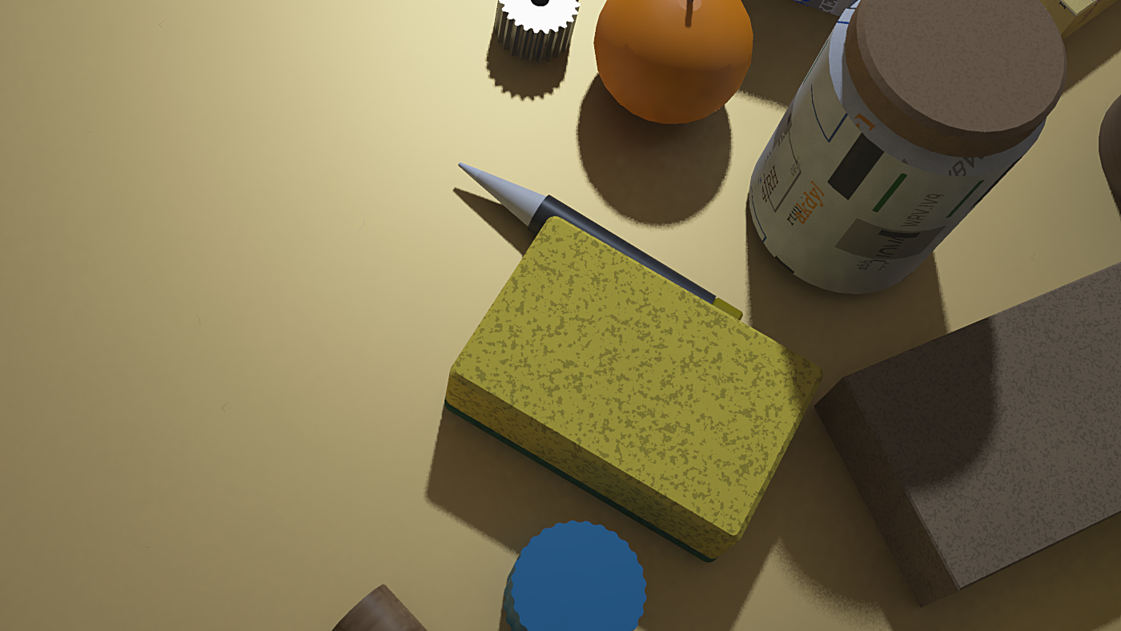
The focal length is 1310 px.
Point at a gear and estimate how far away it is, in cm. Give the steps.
Pixel: (536, 27)
Edge pixels: (494, 32), (572, 32)
Size in the image = 572 - 494 = 78 px
Real size ≈ 3.2 cm
Depth = focal length × real size / size in the image = 1310 × 3.2 / 78 = 53.7 cm
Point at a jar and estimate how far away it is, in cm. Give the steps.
Pixel: (902, 134)
Edge pixels: (807, 74), (996, 183)
Size in the image = √((996 - 807)² + (183 - 74)²) = 218 px
Real size ≈ 7.3 cm
Depth = focal length × real size / size in the image = 1310 × 7.3 / 218 = 43.9 cm
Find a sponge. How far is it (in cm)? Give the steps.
Pixel: (632, 389)
Edge pixels: (490, 307), (774, 471)
Size in the image = √((774 - 490)² + (471 - 307)²) = 328 px
Real size ≈ 11.4 cm
Depth = focal length × real size / size in the image = 1310 × 11.4 / 328 = 45.5 cm
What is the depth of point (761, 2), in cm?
57.3
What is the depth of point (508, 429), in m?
0.465
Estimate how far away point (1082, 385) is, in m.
0.485
